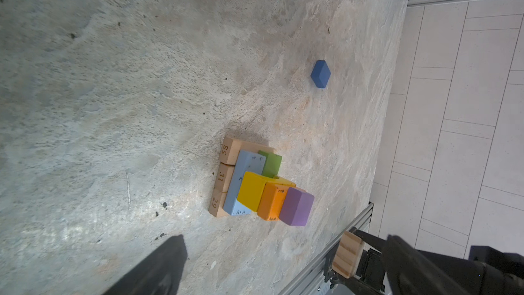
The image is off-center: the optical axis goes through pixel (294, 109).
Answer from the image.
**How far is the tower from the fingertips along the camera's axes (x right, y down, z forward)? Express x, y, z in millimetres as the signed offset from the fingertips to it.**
(-28, 3, 110)

